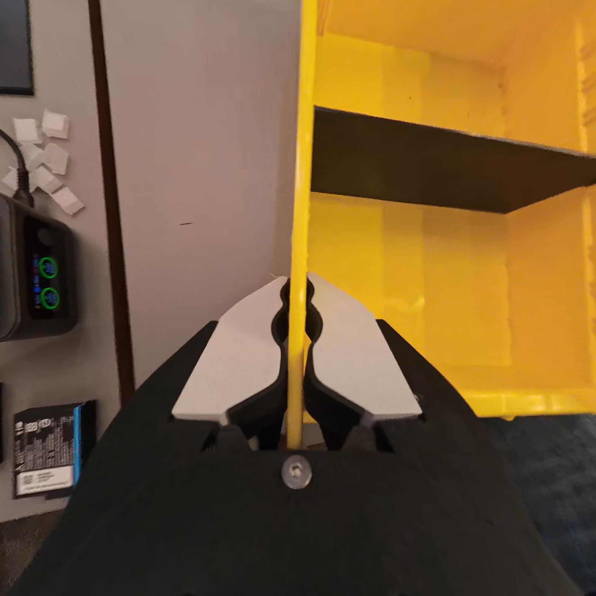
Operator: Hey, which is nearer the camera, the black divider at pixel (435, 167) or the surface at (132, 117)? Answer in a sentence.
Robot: Of the surface at (132, 117) and the black divider at pixel (435, 167), the one nearer the lens is the black divider at pixel (435, 167).
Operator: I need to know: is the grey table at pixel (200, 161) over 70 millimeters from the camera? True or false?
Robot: True.
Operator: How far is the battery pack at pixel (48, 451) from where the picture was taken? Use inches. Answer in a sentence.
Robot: Relative to the camera, the battery pack at pixel (48, 451) sits at a depth of 6.0 inches.
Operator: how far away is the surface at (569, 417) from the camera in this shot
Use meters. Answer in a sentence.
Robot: The estimated depth of the surface at (569, 417) from the camera is 0.222 meters.
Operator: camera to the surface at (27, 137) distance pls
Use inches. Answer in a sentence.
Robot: The surface at (27, 137) lies at roughly 6.6 inches from the camera.
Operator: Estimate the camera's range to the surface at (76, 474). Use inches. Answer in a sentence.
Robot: Seen from the camera, the surface at (76, 474) lies at a depth of 6.0 inches.
